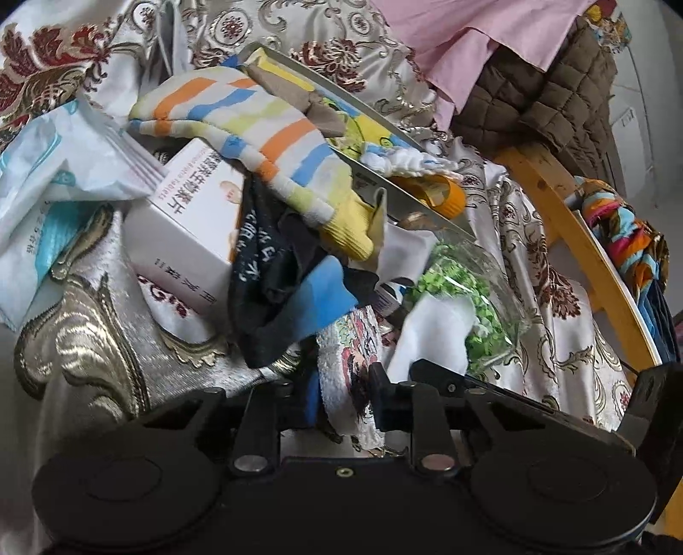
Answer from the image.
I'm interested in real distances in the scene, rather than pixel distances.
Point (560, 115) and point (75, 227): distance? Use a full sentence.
The distance separating point (560, 115) and point (75, 227) is roughly 90.3cm.
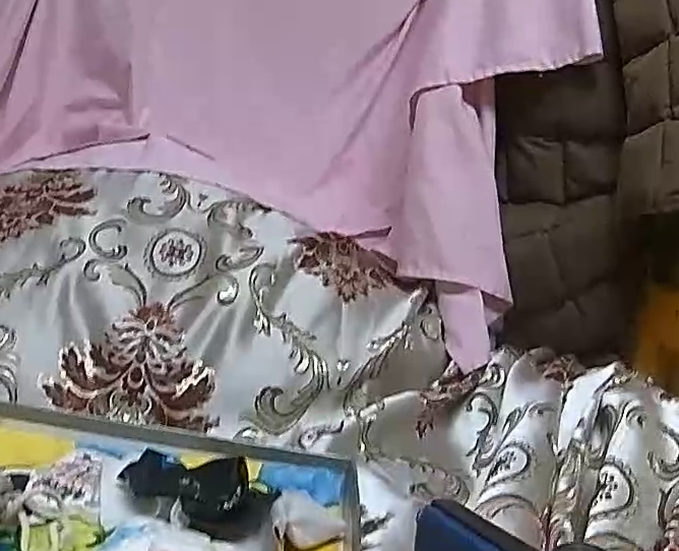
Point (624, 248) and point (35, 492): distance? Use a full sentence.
The distance separating point (624, 248) and point (35, 492) is roughly 62.2cm.
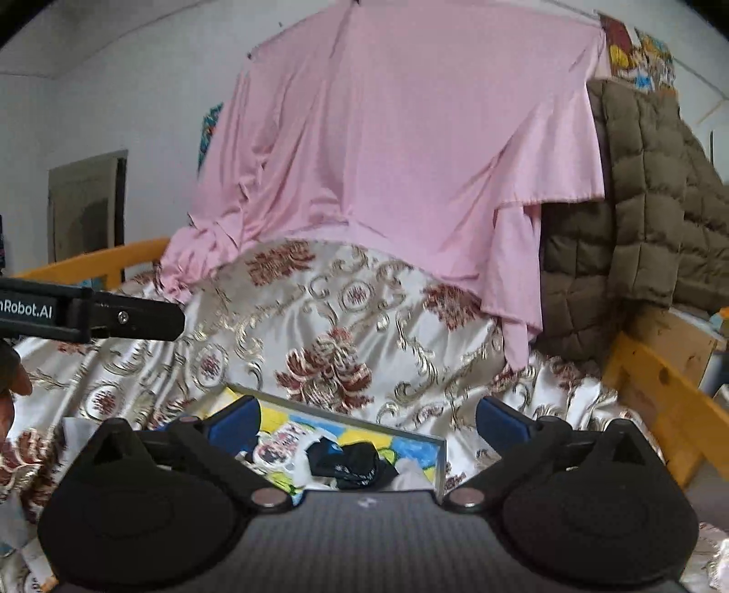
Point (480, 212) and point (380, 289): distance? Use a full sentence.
The distance separating point (480, 212) and point (380, 289) is roughly 44.1cm.
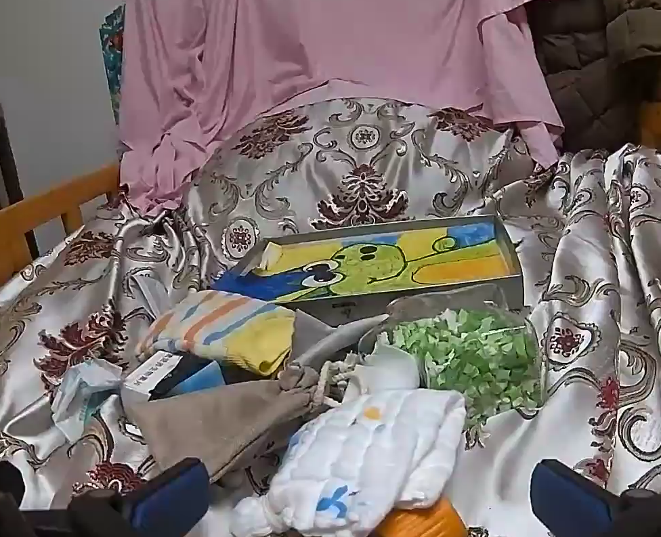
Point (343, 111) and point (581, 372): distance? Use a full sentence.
The distance separating point (343, 111) and point (581, 372) is roughly 75.3cm.
